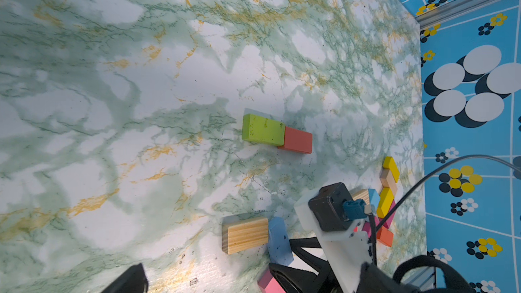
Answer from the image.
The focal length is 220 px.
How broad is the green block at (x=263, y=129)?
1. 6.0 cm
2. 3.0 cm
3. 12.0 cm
2

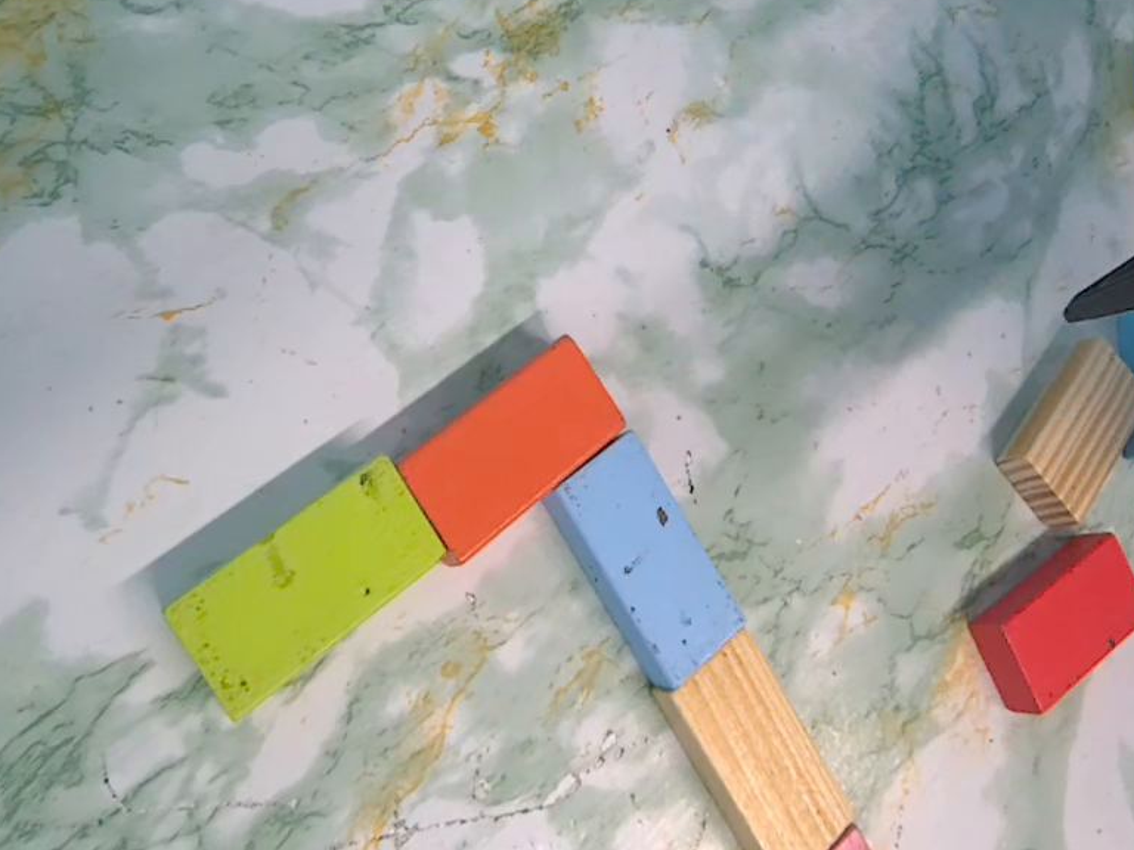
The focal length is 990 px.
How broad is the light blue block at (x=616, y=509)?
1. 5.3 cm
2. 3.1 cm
2

